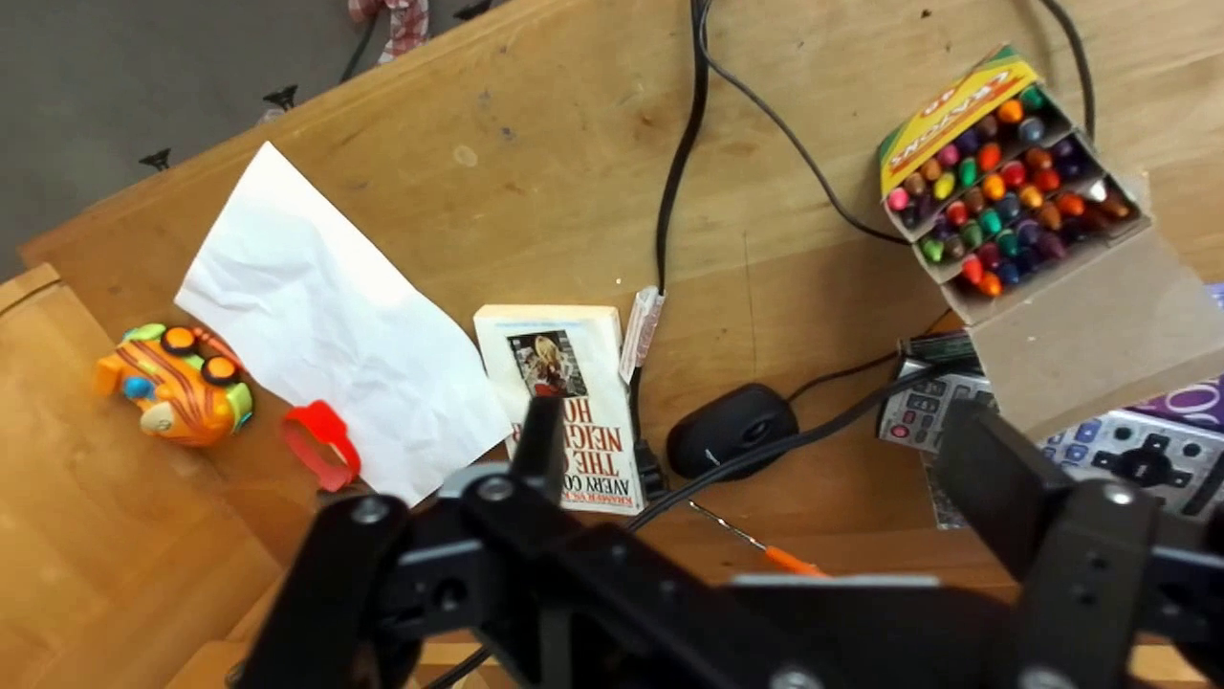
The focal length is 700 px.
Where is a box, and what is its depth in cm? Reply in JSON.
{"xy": [1098, 336], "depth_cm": 24.9}
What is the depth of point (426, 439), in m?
0.597
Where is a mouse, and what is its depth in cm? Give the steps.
Position in the image: (746, 419)
Edge pixels: (667, 454), (786, 402)
Apparent size = sqrt((786 - 667)^2 + (454 - 402)^2) = 130 px
True size: about 9.5 cm
Depth = focal length * true size / apparent size = 700 * 9.5 / 130 = 51.2 cm
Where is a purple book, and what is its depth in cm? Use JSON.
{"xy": [1191, 405], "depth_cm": 32.9}
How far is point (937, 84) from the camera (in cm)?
36.1
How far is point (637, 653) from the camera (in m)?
0.079
